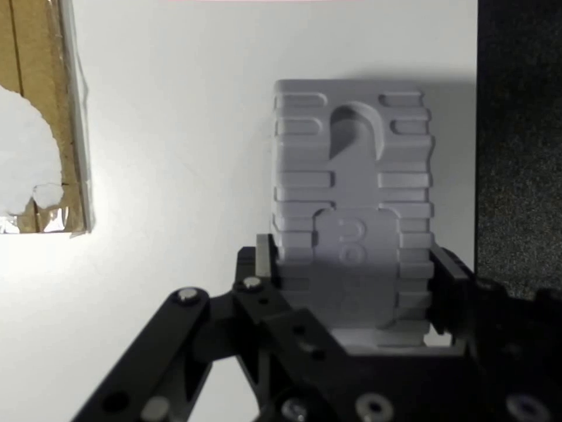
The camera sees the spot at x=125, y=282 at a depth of 21.5 cm.
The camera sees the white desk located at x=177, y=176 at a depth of 20.3 cm.
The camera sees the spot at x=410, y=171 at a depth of 14.1 cm.
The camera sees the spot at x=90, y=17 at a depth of 19.6 cm.
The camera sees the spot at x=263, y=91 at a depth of 19.0 cm.
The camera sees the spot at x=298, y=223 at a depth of 13.9 cm.
